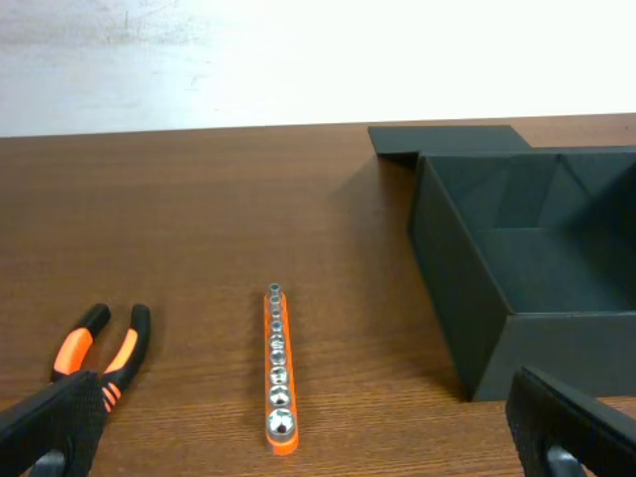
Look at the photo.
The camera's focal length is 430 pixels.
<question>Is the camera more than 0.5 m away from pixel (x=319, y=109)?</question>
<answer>yep</answer>
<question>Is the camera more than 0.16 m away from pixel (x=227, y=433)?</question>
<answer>yep</answer>
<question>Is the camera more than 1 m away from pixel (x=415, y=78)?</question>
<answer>nope</answer>
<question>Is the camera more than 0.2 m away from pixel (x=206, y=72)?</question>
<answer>yep</answer>
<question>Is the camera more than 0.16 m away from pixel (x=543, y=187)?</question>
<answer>yep</answer>
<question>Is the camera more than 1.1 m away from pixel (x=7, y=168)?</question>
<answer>nope</answer>
